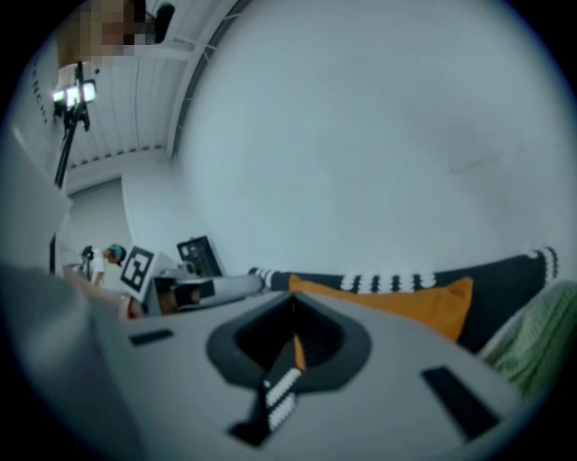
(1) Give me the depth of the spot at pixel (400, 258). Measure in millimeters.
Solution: 353 mm
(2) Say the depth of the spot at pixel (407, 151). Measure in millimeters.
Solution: 269 mm
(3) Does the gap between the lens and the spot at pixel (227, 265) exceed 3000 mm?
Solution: No
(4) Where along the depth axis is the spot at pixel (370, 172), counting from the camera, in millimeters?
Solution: 353 mm
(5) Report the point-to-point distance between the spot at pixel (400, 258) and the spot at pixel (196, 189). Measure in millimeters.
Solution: 1934 mm
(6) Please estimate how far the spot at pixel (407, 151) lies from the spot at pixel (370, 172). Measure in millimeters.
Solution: 121 mm
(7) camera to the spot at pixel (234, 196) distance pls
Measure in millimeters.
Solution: 872 mm
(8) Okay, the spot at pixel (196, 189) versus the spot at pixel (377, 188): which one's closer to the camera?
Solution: The spot at pixel (377, 188)
